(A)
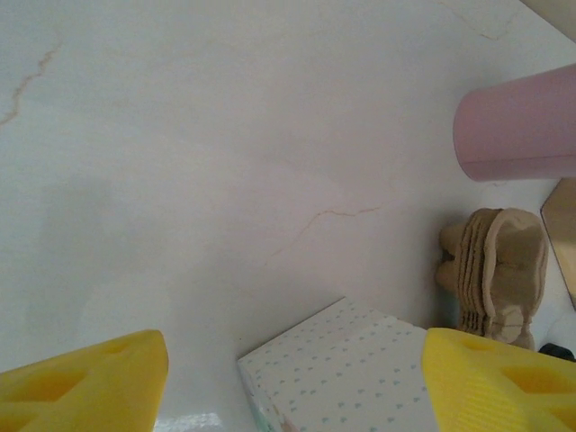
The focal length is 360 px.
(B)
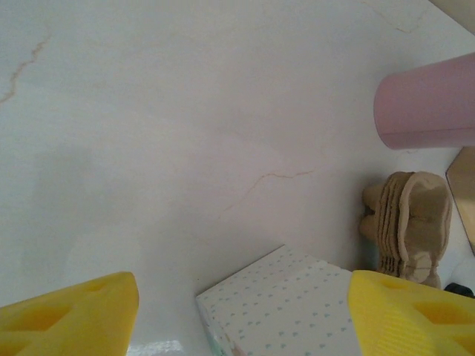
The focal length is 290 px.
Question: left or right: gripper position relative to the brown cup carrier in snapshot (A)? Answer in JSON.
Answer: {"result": "left"}

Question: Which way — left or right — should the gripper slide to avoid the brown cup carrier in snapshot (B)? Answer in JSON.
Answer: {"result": "left"}

